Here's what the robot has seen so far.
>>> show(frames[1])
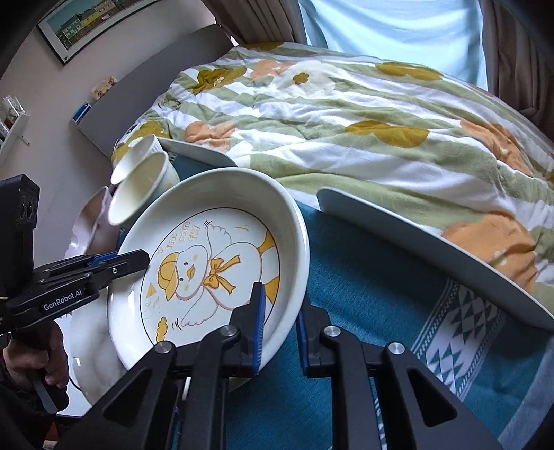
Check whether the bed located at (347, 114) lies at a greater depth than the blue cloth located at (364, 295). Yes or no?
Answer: yes
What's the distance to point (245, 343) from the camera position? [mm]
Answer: 73 mm
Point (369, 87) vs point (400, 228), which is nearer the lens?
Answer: point (400, 228)
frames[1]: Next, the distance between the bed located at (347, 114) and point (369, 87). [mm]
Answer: 183 mm
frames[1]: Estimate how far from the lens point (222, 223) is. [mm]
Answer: 167 mm
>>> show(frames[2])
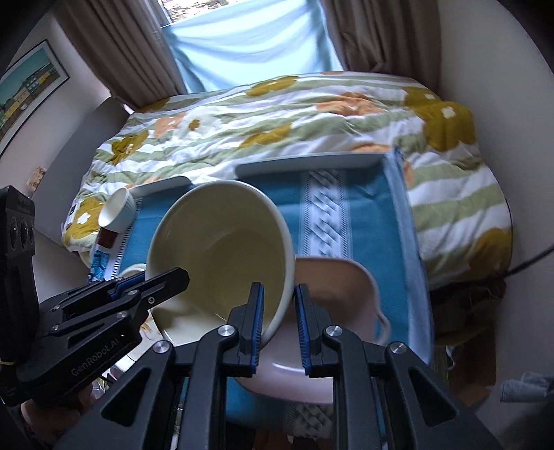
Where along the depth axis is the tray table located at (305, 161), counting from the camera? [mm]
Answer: 332 mm
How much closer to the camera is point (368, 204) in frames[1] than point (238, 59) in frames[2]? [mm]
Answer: 878 mm
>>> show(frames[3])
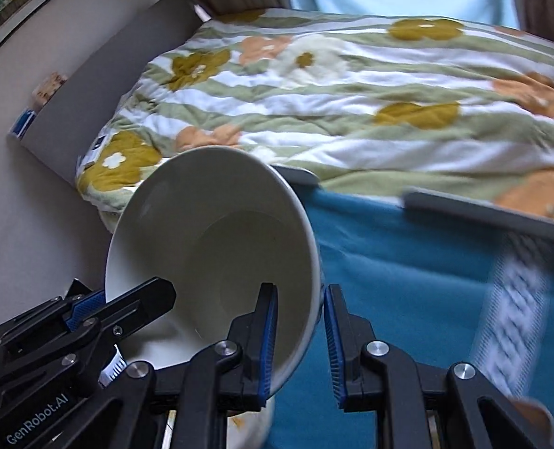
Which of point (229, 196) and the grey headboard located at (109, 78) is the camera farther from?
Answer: the grey headboard located at (109, 78)
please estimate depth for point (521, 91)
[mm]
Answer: 467 mm
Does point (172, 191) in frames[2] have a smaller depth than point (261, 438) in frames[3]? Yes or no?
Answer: no
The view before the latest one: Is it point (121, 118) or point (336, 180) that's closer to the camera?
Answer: point (336, 180)
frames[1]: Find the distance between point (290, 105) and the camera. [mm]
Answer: 593 mm
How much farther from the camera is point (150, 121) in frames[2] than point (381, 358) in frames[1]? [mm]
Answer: 969 mm
